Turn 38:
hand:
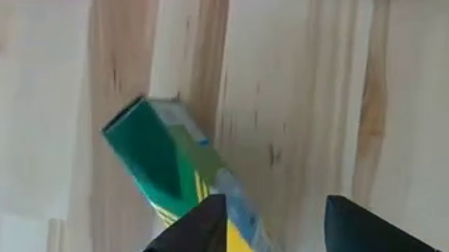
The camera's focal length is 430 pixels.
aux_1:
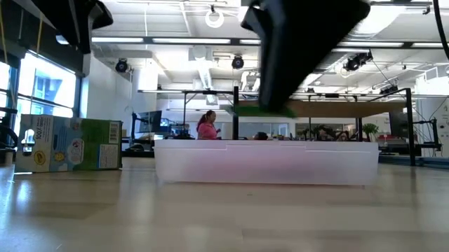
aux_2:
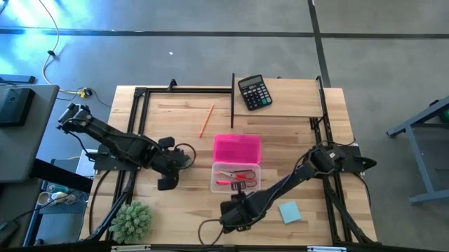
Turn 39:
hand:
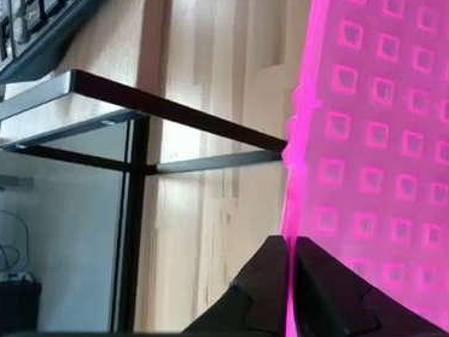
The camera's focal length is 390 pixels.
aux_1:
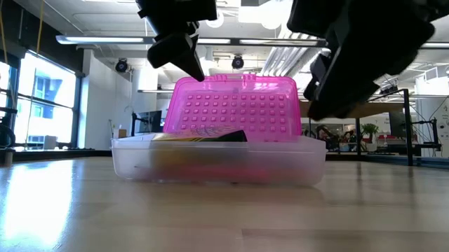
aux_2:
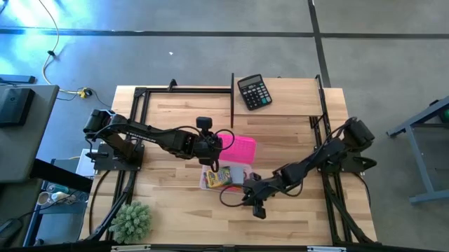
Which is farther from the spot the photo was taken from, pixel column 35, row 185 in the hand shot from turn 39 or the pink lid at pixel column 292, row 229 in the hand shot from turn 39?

pixel column 35, row 185 in the hand shot from turn 39

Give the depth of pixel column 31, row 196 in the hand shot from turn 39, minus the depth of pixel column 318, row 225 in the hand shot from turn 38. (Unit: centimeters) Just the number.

189.0

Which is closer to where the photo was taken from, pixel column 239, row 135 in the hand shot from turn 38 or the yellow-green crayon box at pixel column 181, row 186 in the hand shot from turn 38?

yellow-green crayon box at pixel column 181, row 186 in the hand shot from turn 38

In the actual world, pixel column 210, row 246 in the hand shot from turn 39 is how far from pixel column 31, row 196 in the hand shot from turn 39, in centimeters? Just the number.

205.9

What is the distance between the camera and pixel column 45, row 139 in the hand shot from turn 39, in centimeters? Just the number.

28.7

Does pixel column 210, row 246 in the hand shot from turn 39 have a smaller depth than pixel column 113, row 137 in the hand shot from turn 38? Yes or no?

No.

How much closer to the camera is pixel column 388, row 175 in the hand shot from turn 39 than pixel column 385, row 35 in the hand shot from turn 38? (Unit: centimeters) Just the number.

11.6

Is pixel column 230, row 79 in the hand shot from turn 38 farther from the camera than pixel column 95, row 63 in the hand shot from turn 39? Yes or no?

Yes.

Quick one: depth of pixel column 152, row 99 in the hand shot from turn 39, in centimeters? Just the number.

20.5

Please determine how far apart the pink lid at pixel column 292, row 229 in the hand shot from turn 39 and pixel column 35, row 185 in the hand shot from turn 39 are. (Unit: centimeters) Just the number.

226.7

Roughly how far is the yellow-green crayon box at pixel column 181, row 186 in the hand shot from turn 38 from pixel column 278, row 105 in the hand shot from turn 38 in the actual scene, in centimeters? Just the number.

9.7

